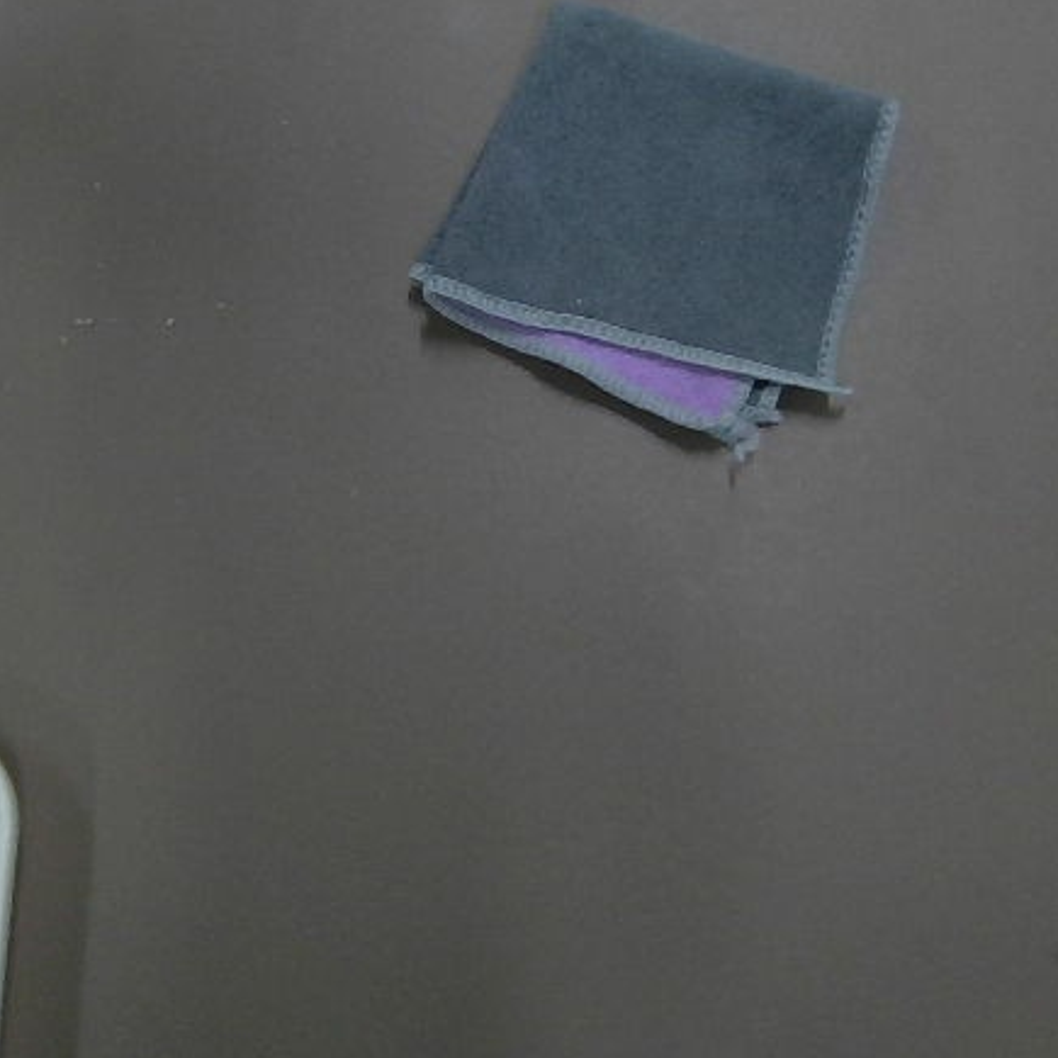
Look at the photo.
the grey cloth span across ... 4.9 inches
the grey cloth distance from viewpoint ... 14.2 inches
